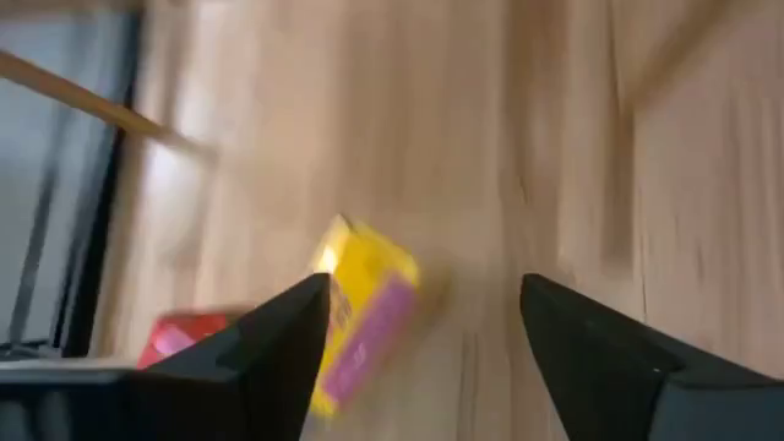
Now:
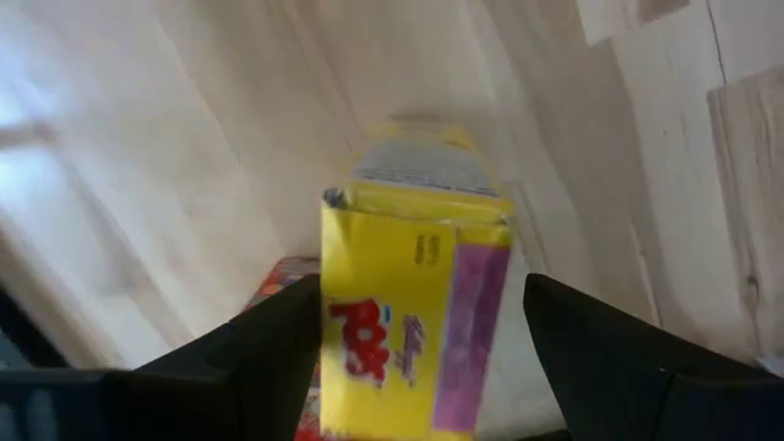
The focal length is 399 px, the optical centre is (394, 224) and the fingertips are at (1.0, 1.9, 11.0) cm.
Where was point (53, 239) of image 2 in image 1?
[160, 220]
